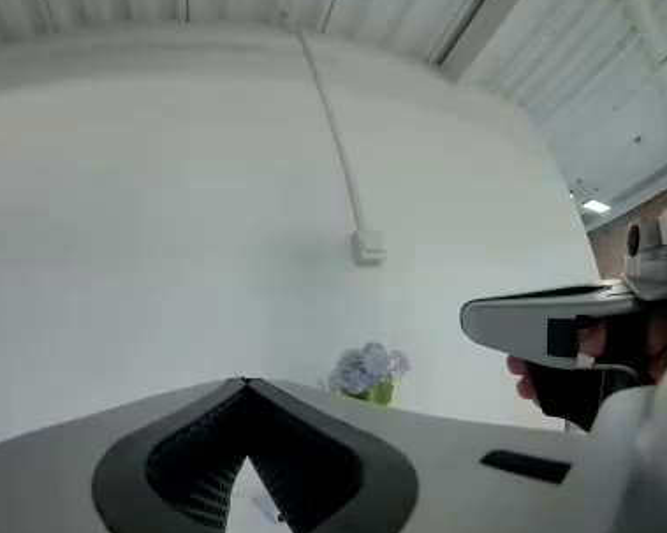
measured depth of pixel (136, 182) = 21.9 in
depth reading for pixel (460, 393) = 31.1 in
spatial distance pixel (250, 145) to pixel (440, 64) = 58.7 in
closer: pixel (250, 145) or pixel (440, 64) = pixel (250, 145)
